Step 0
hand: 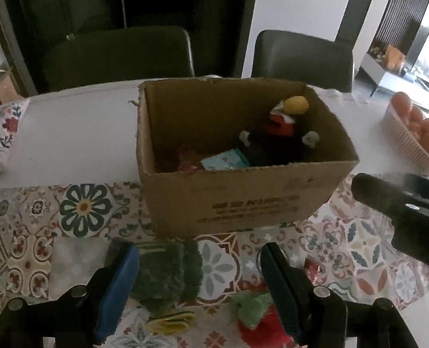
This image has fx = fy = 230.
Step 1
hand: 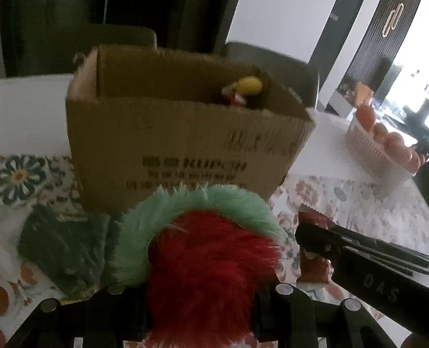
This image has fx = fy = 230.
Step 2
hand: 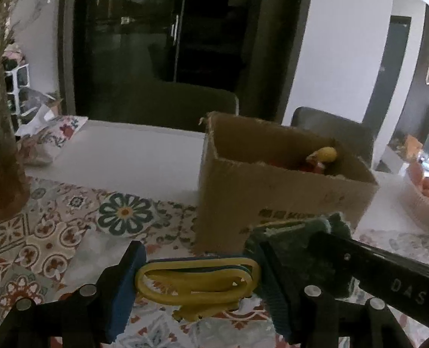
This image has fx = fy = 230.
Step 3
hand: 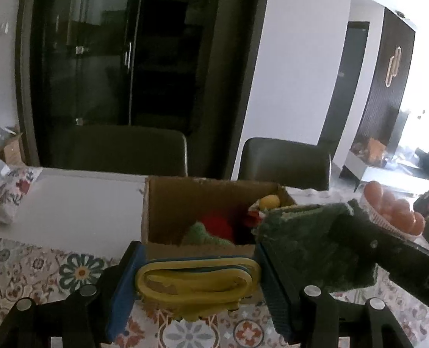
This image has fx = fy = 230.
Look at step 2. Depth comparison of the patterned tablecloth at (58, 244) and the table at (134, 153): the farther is the table.
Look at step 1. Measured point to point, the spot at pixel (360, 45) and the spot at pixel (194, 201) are 2964 mm apart.
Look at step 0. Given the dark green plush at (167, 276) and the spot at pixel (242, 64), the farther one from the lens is the spot at pixel (242, 64).
